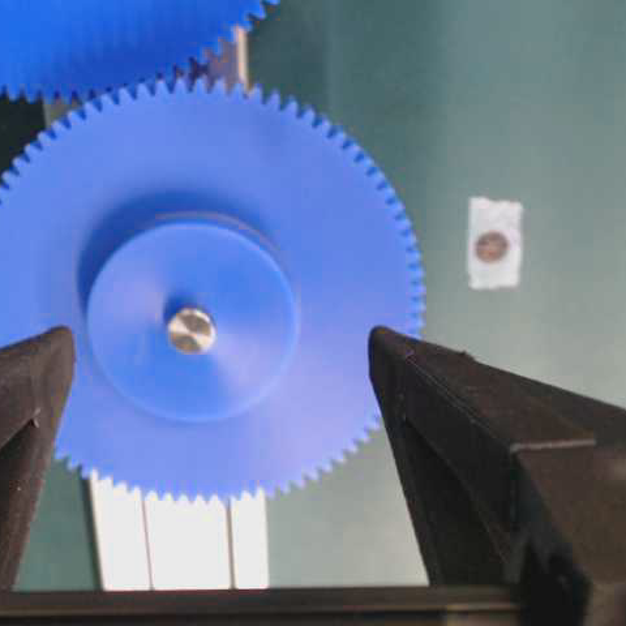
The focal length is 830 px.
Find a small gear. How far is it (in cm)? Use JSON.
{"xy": [197, 291], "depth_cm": 21.6}
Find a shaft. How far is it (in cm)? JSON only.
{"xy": [191, 330], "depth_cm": 21.7}
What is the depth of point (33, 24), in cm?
22.9
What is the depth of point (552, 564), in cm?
8.8
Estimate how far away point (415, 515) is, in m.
0.137
